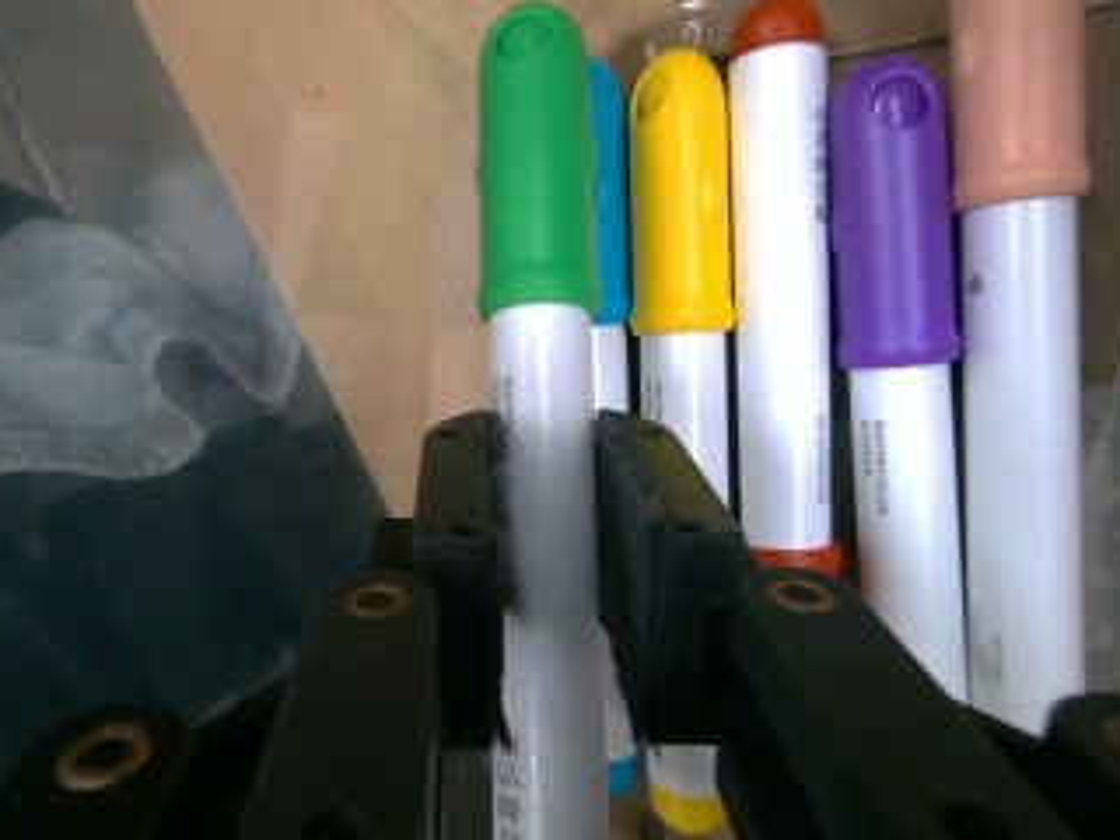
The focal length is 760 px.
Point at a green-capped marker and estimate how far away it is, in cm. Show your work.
Pixel: (537, 180)
Endpoints: (481, 159), (596, 159)
Size in pixels = 596 - 481 = 115 px
Actual size ~ 1.6 cm
Depth = focal length * actual size / size in pixels = 760 * 1.6 / 115 = 10.6 cm
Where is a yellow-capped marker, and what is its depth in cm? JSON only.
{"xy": [684, 194], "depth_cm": 12.3}
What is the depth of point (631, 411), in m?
0.131
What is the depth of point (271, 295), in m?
0.178
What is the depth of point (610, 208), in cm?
13.1
